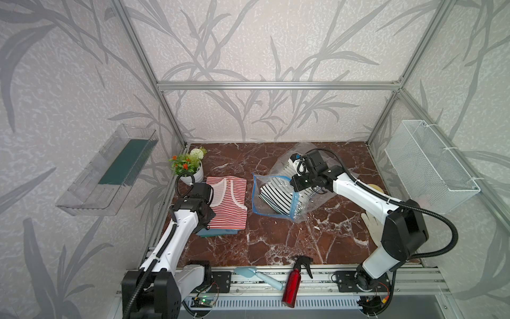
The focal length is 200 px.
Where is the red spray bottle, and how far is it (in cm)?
(293, 276), 73.9 cm
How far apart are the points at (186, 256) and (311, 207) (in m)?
0.585
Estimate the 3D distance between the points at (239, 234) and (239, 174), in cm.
32.8
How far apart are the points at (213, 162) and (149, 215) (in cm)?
40.7
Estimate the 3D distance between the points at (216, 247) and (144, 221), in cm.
36.2
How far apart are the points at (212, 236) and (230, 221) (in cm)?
10.7
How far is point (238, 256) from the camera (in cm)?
81.6
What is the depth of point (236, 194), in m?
0.964
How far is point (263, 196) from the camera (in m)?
0.972
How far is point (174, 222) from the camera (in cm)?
50.6
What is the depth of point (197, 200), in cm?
59.2
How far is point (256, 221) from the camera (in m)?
0.912
